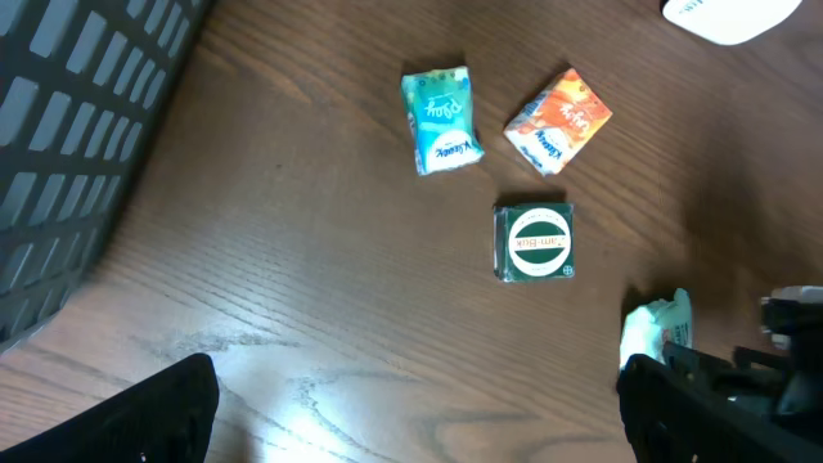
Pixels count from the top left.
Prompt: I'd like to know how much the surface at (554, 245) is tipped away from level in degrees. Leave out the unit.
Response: 2

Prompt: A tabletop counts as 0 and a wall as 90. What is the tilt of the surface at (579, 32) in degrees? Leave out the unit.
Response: 0

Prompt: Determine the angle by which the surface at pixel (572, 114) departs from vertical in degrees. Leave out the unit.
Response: 79

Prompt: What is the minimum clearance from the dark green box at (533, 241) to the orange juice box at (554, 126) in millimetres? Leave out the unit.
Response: 25

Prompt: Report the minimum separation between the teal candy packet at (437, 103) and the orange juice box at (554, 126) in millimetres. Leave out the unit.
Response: 30

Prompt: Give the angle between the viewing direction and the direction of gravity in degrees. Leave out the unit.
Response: 11

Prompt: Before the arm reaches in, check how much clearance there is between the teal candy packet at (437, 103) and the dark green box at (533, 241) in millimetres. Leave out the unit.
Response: 43

